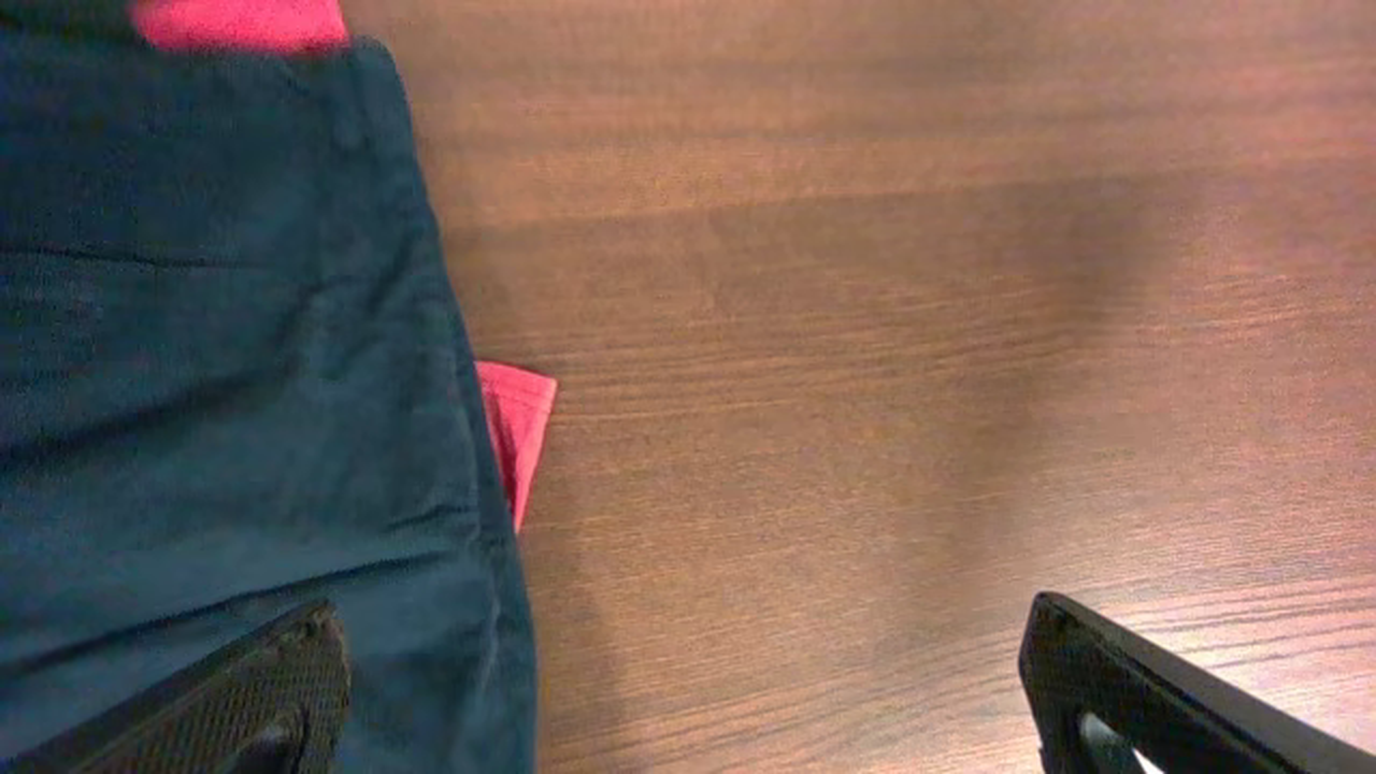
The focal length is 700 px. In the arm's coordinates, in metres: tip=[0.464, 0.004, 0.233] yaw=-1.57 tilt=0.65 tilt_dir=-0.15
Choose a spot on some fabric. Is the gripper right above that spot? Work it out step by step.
Fabric: at (250, 465)
Spot straight below the gripper: (628, 554)
Offset right in the picture ≈ -0.146 m
Offset up in the picture ≈ 0.035 m
Picture right, in the arm's axes = (cos(yaw), sin(yaw)) = (cos(-1.57), sin(-1.57)) = (0.001, -1.000)
Picture up, in the arm's axes = (-sin(yaw), cos(yaw)) = (1.000, 0.001)
Move = offset right * picture right + offset up * picture up = -0.146 * (0.001, -1.000) + 0.035 * (1.000, 0.001) = (0.035, 0.146) m
Goal = tip + move = (0.464, 0.004) + (0.035, 0.146) = (0.499, 0.150) m
Distance to move = sqrt(0.035^2 + 0.146^2) = 0.150 m
Lined up (within 0.02 m)? 0.150 >= 0.02, so no
